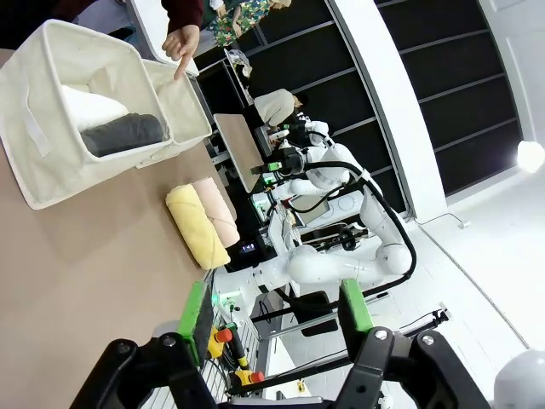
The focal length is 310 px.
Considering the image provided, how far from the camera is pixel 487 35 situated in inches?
130.65

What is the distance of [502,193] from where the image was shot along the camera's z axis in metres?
3.789

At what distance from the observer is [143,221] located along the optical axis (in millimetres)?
597

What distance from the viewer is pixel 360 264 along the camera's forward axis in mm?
969

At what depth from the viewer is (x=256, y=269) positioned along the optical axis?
42.71 inches

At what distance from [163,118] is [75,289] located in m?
0.349

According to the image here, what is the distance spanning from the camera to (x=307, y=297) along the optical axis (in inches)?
95.53

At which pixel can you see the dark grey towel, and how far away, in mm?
(123,135), 445 mm

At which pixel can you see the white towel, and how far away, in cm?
(89,106), 41.3 cm

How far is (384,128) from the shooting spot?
4043 millimetres

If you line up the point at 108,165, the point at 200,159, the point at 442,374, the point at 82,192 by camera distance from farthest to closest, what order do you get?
the point at 200,159
the point at 82,192
the point at 108,165
the point at 442,374

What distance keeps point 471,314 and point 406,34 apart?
356.2 centimetres

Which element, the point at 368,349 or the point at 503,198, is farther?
the point at 503,198

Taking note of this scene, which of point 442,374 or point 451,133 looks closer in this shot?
point 442,374

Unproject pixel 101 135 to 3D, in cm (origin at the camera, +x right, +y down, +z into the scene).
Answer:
(-25.8, -11.2, 41.2)

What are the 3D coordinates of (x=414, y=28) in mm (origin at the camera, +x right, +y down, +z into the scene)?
(1962, -2487, 3435)

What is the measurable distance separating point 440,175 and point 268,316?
3.246m

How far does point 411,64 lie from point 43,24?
4390 millimetres

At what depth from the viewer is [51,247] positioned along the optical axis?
13.59 inches
